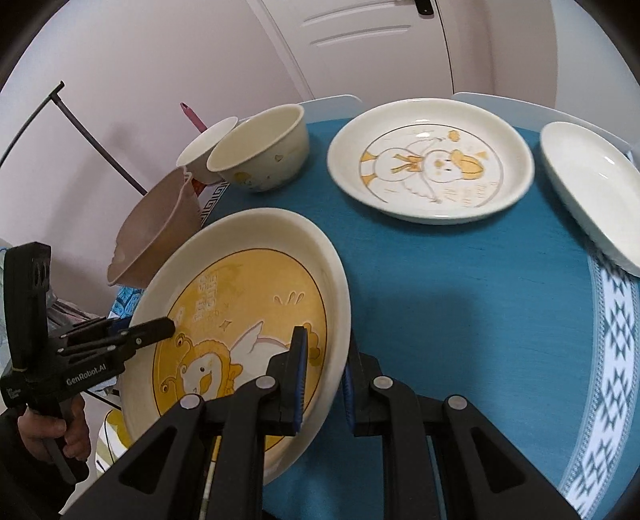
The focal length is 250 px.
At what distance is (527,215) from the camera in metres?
0.13

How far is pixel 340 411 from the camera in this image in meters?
0.12

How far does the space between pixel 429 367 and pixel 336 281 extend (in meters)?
0.07

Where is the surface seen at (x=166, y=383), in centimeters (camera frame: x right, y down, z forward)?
(-12.0, 8.8, 14.7)

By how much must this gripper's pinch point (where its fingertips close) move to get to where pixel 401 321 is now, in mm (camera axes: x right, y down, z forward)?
(48, -6, 13)

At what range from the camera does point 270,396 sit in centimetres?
7.0

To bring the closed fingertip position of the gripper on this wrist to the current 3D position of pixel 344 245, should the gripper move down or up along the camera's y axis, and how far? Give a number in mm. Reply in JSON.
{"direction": "up", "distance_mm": 56}

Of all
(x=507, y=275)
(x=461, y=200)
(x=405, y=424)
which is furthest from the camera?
(x=461, y=200)

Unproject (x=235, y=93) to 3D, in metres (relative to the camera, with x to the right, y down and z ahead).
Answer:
(-0.352, -0.724, 0.765)

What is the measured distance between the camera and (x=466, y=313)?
0.421 ft

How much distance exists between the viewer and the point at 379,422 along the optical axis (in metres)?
0.06

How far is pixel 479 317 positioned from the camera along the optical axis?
0.12 metres

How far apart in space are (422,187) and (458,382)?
0.472 ft

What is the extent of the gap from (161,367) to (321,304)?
144 millimetres

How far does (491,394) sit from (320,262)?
0.12 metres

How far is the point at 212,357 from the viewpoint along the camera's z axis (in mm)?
152

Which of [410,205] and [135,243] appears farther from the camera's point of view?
[135,243]

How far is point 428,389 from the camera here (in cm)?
11.6

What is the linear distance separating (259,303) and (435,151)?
0.20m

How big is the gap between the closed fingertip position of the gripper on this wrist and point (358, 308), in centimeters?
3.6

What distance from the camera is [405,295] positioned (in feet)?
0.49

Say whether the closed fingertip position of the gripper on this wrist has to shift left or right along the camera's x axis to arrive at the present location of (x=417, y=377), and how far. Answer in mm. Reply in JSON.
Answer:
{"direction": "right", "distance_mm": 54}

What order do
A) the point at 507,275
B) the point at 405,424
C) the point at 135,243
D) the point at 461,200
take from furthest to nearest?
the point at 135,243
the point at 461,200
the point at 507,275
the point at 405,424

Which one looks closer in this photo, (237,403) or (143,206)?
(237,403)

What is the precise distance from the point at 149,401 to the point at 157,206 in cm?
25.2

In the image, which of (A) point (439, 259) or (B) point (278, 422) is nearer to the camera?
(B) point (278, 422)

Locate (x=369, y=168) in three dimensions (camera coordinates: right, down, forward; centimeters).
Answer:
(4.3, -9.0, 20.0)
